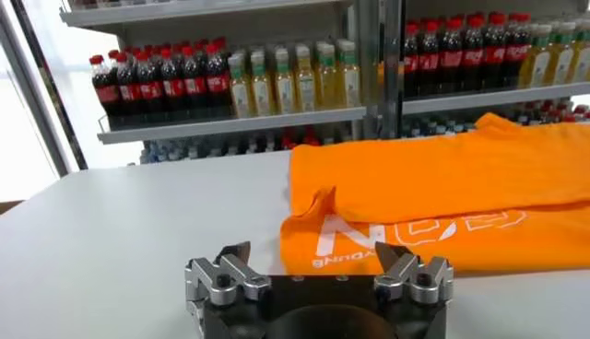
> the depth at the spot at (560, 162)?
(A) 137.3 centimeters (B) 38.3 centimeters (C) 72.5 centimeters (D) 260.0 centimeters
B
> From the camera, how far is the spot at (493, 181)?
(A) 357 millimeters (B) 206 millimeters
A
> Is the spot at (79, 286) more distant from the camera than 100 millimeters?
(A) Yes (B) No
A
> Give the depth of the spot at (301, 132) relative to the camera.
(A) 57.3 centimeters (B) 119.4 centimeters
B
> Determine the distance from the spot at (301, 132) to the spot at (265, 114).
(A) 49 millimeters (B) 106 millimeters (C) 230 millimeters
C
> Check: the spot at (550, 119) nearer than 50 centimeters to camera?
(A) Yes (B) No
B
